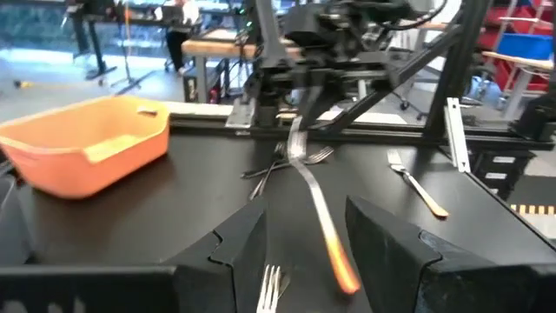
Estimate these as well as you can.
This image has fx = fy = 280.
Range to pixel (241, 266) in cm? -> 6.5 centimeters
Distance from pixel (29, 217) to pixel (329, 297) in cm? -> 36.1 centimeters
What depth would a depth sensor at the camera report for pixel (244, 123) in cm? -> 58.3 centimeters
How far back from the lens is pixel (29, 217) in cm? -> 33.5 centimeters
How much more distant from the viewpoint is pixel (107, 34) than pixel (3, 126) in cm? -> 340.4 centimeters
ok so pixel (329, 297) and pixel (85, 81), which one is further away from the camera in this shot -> pixel (85, 81)
